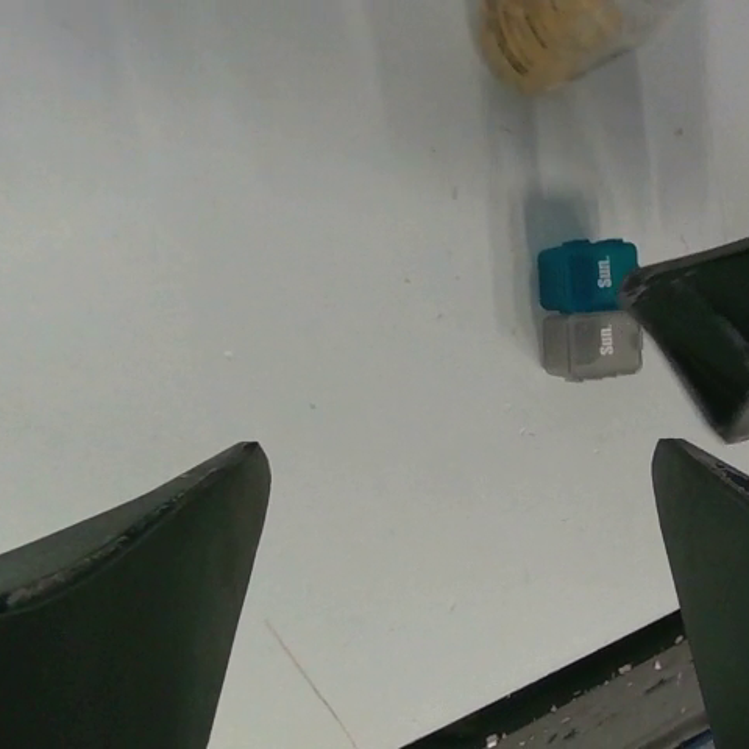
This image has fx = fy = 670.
how far sideways is the tan bottle near column 550, row 39 from the tool tip
Use millimetres.
Right by 33 millimeters.
tcp to the tan bottle near column 550, row 39 along the approach axis, how far
Use millimetres.
168 millimeters.
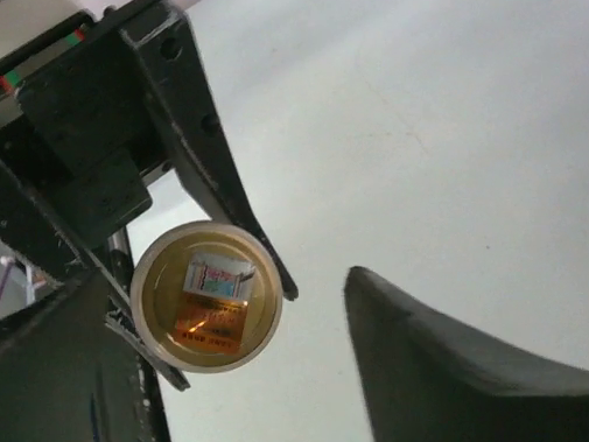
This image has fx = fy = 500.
how far sideways is the container near column 204, row 282 from the tool tip
Use millimetres.
Left by 6 millimeters.
